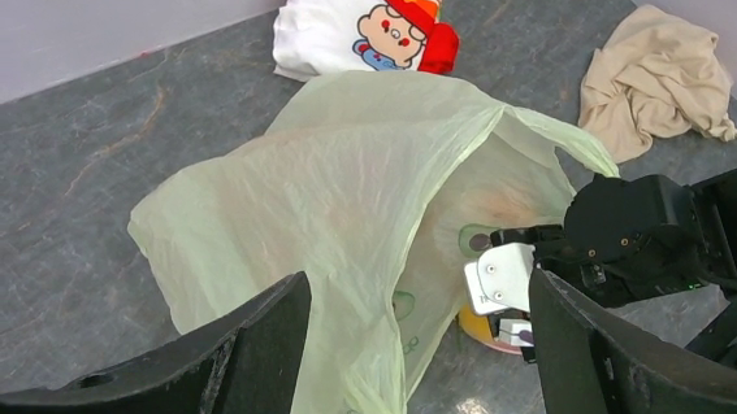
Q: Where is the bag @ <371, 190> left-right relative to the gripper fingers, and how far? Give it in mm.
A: left 39
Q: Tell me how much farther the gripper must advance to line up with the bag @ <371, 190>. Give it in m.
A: 0.190
